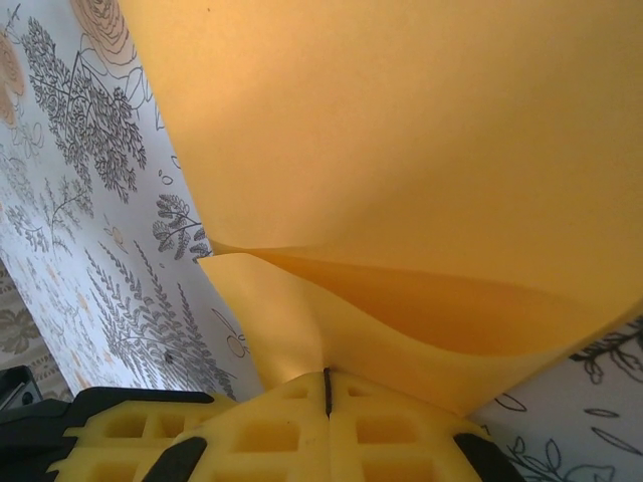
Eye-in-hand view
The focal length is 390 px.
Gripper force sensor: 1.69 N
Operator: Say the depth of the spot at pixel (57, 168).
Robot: Approx. 17.6 centimetres.
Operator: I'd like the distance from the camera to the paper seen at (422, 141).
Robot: Approx. 5.5 centimetres.
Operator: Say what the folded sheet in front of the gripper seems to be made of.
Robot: Paper
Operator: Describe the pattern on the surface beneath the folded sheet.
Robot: It has dark line drawings of leaves and sprigs, with some peach-coloured rounded flowers.
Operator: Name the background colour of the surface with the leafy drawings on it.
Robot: White
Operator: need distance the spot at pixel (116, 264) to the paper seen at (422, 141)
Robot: Approx. 16.1 centimetres.
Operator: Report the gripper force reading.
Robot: 1.69 N
